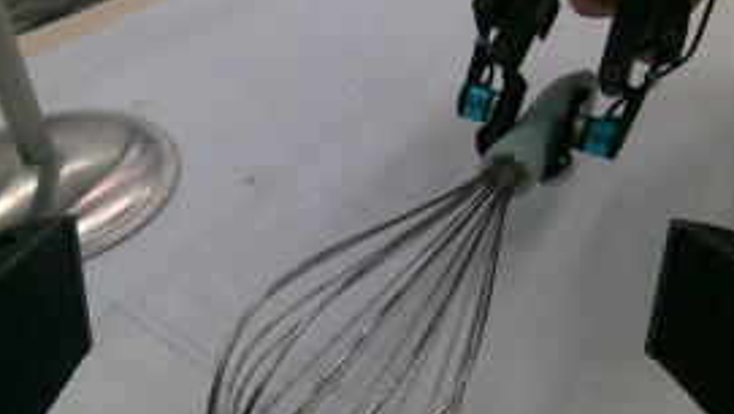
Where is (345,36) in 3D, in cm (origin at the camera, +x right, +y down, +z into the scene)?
(-1.8, -13.7, 47.4)

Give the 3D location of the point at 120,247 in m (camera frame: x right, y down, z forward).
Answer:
(-0.124, 0.020, 0.285)

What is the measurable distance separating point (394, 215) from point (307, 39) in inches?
8.63

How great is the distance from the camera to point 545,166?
0.785ft

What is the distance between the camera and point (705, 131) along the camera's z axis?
0.385 m

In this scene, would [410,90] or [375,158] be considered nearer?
[375,158]

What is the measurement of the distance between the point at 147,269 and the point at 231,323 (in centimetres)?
5.5

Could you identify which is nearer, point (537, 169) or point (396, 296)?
point (537, 169)

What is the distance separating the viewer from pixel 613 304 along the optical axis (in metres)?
0.274

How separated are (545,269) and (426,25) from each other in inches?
10.79

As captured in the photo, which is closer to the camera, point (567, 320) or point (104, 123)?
point (567, 320)

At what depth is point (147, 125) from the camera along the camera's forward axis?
14.33 inches

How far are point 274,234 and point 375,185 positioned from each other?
0.219 feet

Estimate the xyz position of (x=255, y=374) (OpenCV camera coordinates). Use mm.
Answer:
(-45, 68, 235)

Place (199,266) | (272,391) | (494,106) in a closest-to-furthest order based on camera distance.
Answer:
1. (272,391)
2. (494,106)
3. (199,266)

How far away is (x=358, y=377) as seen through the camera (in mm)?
236

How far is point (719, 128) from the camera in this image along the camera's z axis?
0.390m

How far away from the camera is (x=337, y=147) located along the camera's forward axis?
35.7cm

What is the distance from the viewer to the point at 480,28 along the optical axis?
263mm

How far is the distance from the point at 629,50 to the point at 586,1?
0.195 feet

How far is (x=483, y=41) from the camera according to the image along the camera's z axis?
26.0 centimetres

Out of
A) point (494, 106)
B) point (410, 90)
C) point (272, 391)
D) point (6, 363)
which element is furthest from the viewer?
point (410, 90)

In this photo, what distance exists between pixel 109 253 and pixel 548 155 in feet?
0.682
